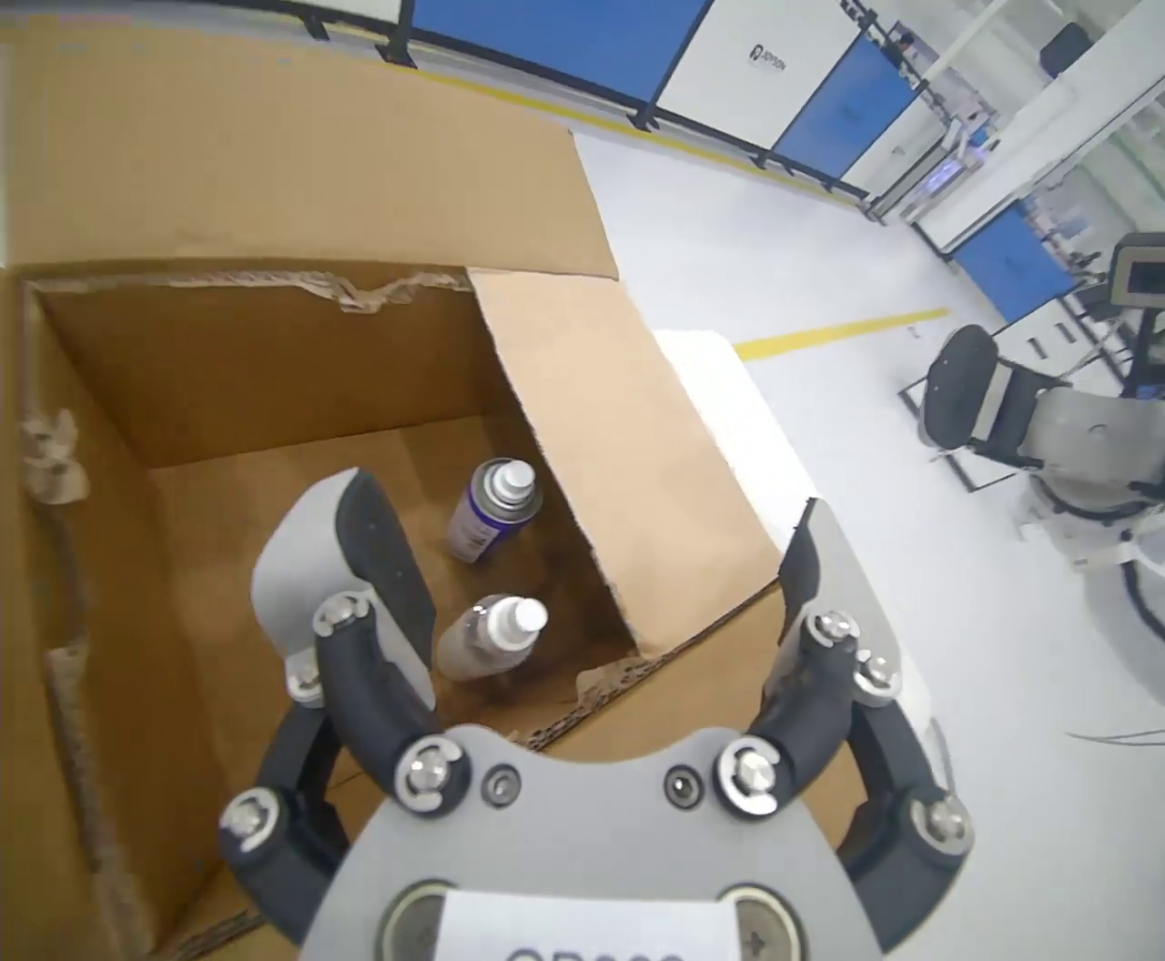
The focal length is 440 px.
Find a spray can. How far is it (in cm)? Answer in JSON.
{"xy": [498, 507], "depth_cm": 25.8}
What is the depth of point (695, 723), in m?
0.190
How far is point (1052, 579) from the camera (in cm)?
229.7
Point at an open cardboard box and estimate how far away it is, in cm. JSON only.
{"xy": [228, 362], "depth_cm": 22.0}
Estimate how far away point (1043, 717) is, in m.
1.651
